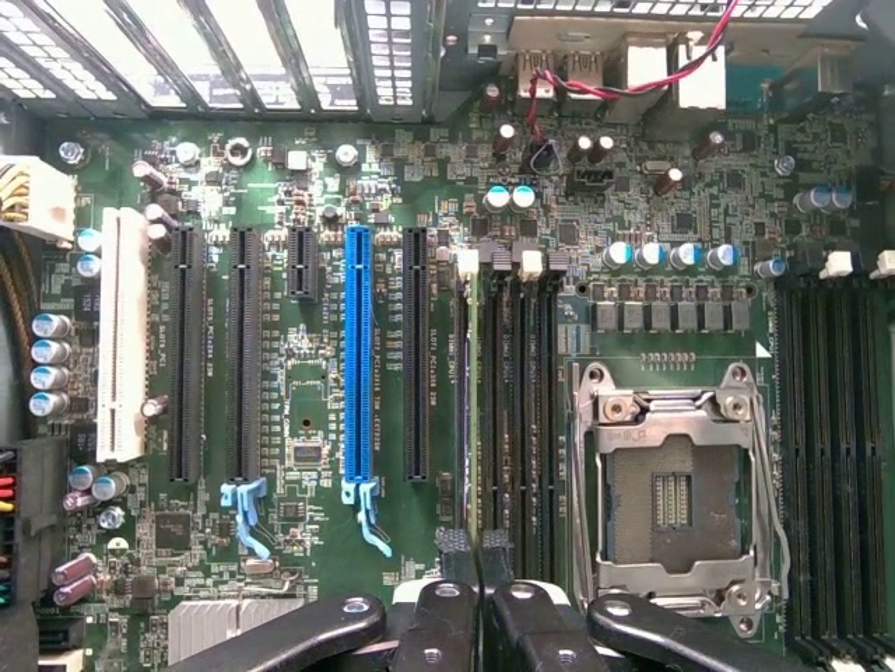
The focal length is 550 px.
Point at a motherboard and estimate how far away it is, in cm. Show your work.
Pixel: (383, 339)
Edge pixels: (39, 397), (874, 373)
Apparent span = sqrt((874 - 39)^2 + (397 - 373)^2) = 835 px
Real span ≈ 30.8 cm
Distance = focal length * real span / apparent span = 550 * 30.8 / 835 = 20.3 cm
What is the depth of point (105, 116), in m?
0.201
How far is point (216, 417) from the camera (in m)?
0.199
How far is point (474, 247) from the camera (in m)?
0.205
